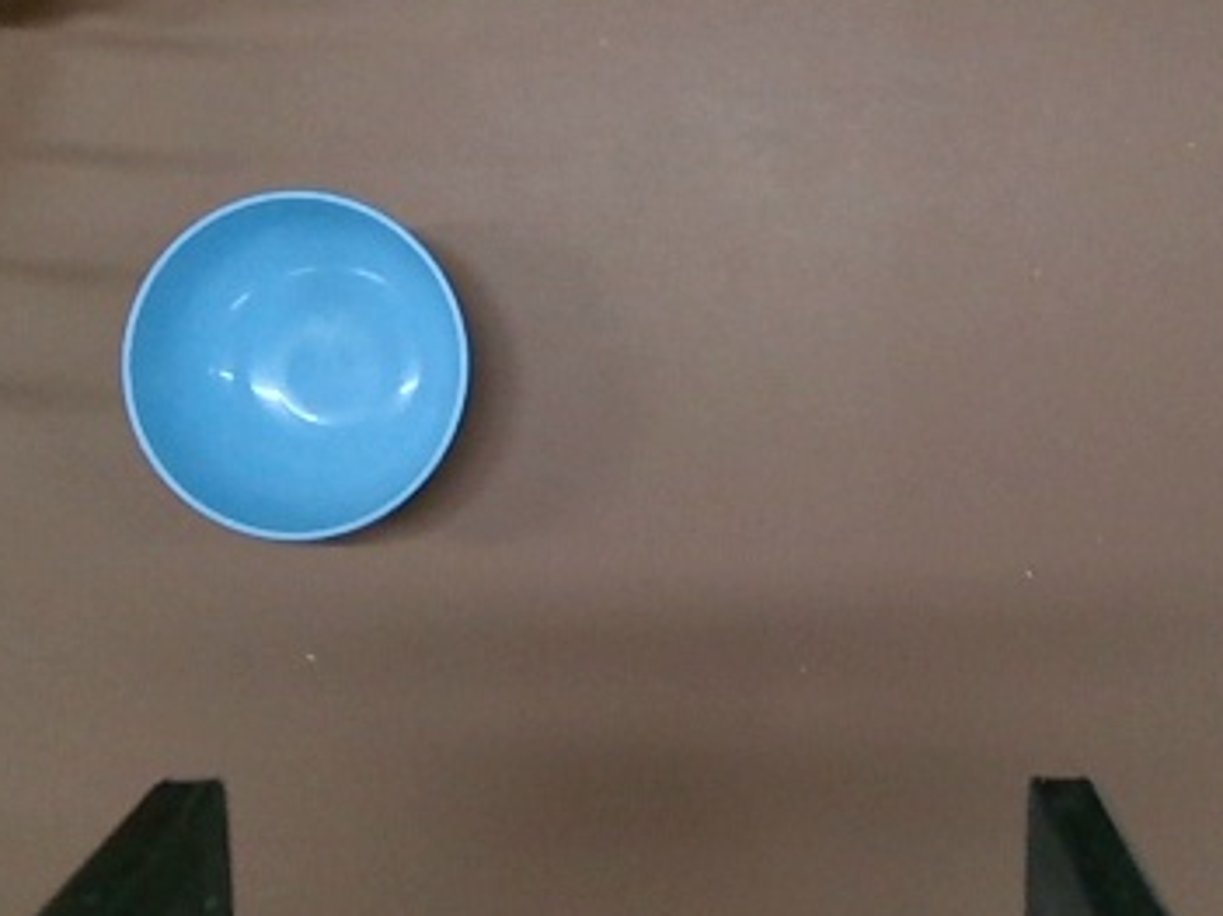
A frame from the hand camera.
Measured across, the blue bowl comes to 133 mm.
